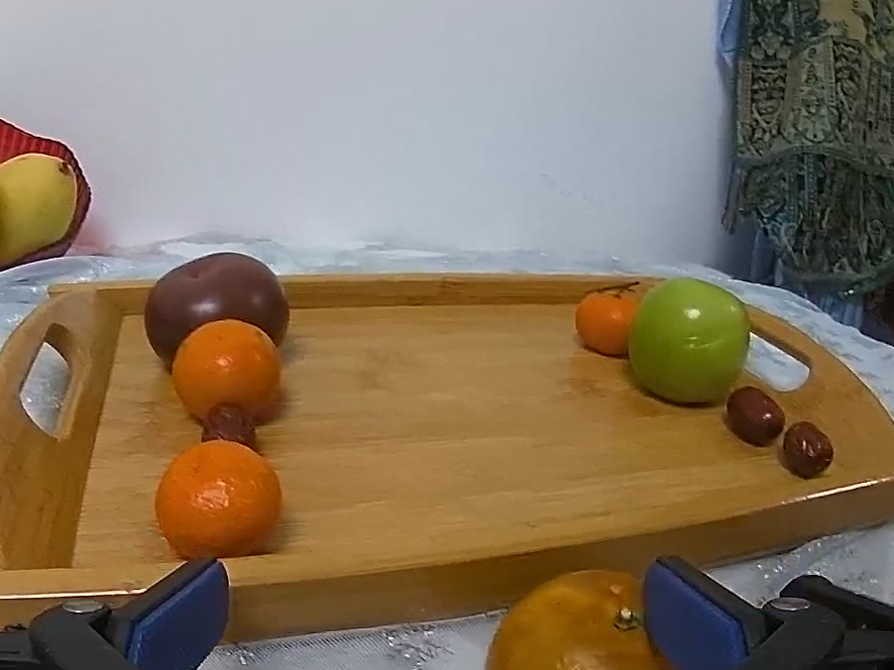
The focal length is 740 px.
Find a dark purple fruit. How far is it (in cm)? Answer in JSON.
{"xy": [218, 306], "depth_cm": 30.4}
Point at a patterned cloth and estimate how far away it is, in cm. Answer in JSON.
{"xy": [880, 58], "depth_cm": 72.1}
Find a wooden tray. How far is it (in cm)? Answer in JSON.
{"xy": [446, 455], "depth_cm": 27.9}
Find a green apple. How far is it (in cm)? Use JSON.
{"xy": [687, 341], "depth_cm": 32.1}
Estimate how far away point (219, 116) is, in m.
0.662
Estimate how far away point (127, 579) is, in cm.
16.9
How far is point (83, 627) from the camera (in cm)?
8.9
